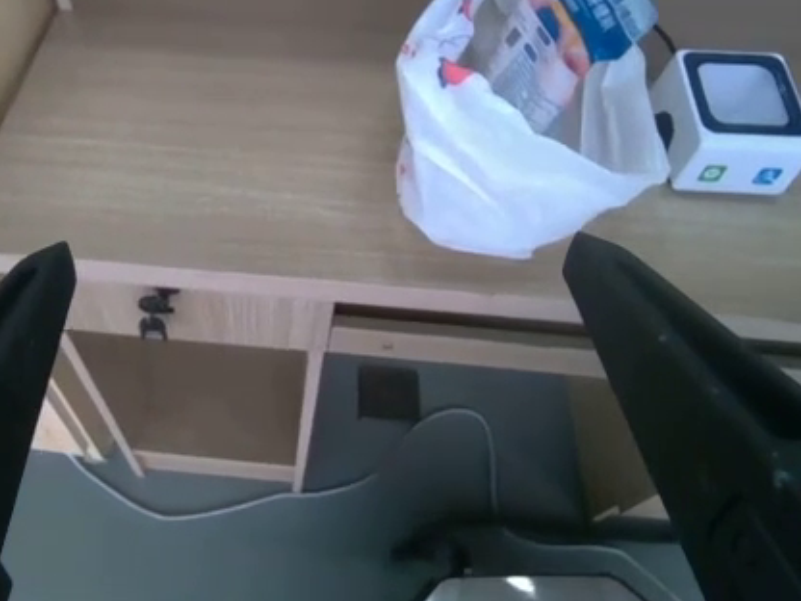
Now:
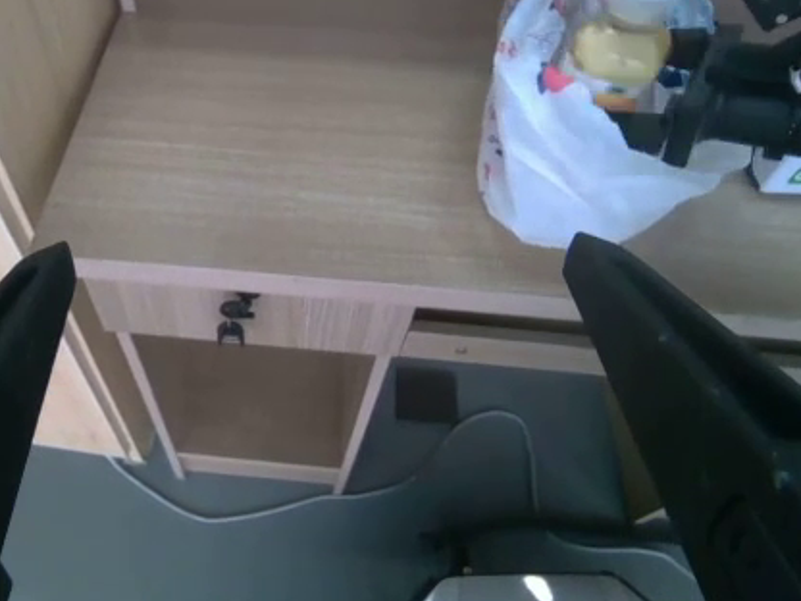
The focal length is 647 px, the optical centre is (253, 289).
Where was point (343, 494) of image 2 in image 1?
[302, 492]
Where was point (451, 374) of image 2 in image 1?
[414, 372]
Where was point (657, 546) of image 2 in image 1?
[614, 543]
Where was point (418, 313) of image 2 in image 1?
[338, 308]
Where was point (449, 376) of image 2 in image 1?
[413, 374]
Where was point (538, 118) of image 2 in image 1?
[443, 116]
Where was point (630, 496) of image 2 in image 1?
[588, 493]
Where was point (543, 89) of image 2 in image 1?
[445, 86]
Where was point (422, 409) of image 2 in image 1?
[384, 407]
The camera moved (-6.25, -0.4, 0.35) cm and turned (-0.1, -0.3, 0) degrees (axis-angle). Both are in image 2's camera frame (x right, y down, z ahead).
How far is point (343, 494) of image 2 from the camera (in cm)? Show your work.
In image 1: (302, 492)
Lens distortion: small
Without the rotation = (302, 492) rotated by (0.1, 0.3, 0) degrees = (305, 491)
Disparity in x = 305 − 343 = -38 px
Pixels from centre = 305 − 253 = 52 px
Depth = (focal length × move right − pixels from centre × move ahead) / disparity = (647 × (-6.25) − 52 × 0.35) / (-38) = (-4043.75 − 18.2) / (-38) = -4061.95 / (-38) = 106.9 cm
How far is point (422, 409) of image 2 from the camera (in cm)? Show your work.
In image 1: (384, 407)
Lens distortion: small
Without the rotation = (384, 407) rotated by (0.1, 0.3, 0) degrees = (387, 406)
Disparity in x = 387 − 422 = -35 px
Pixels from centre = 387 − 253 = 134 px
Depth = (focal length × move right − pixels from centre × move ahead) / disparity = (647 × (-6.25) − 134 × 0.35) / (-35) = (-4043.75 − 46.9) / (-35) = -4090.65 / (-35) = 116.9 cm
